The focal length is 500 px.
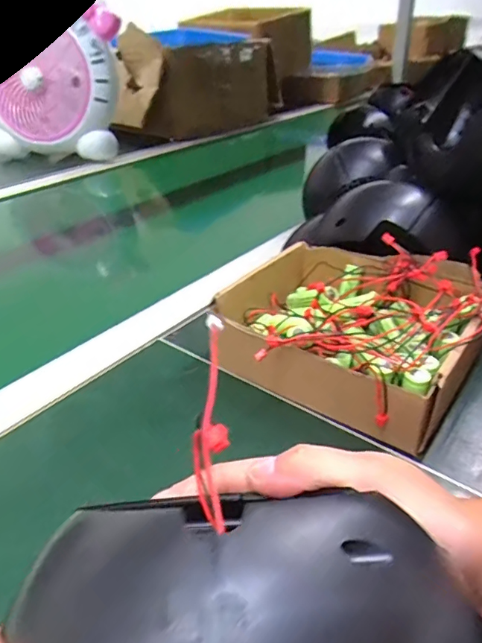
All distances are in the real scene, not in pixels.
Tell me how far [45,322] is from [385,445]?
3.135ft

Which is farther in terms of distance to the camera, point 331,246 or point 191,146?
point 191,146

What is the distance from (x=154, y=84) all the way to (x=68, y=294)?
46.9 cm

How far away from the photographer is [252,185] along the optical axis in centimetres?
122.5

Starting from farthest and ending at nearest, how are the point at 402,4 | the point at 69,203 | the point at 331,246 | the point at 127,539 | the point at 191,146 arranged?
the point at 402,4 → the point at 191,146 → the point at 69,203 → the point at 331,246 → the point at 127,539

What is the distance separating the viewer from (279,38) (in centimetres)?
131.8

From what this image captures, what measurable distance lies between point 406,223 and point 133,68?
0.78 m

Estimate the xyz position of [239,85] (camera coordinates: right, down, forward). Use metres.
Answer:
(-0.003, -0.502, 1.061)

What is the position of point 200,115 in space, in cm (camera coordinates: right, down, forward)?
(-8.5, -42.6, 103.0)

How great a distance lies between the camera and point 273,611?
0.10 metres

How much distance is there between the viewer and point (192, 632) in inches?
3.82

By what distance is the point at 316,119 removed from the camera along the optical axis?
48.95 inches

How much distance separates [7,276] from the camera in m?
1.04

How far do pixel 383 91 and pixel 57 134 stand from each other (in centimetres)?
66.4

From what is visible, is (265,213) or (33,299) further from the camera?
(265,213)

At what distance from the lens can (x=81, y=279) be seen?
1.09 m

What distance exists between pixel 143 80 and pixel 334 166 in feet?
1.90

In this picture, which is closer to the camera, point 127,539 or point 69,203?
point 127,539

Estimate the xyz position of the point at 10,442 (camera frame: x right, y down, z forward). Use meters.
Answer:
(-0.142, 0.075, 0.310)

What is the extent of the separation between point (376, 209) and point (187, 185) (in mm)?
751

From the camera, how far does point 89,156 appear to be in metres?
0.87

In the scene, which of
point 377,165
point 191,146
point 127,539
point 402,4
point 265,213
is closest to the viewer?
point 127,539

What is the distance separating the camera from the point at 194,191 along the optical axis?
3.651 feet
